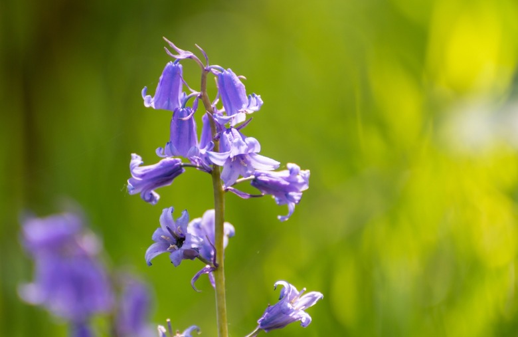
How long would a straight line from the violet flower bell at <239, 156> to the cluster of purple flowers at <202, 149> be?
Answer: 1.3 cm.
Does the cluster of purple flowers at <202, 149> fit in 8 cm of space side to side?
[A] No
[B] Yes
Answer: B
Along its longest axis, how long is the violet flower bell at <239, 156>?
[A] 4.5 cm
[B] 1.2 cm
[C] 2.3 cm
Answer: C
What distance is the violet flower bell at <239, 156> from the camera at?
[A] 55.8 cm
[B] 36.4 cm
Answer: B
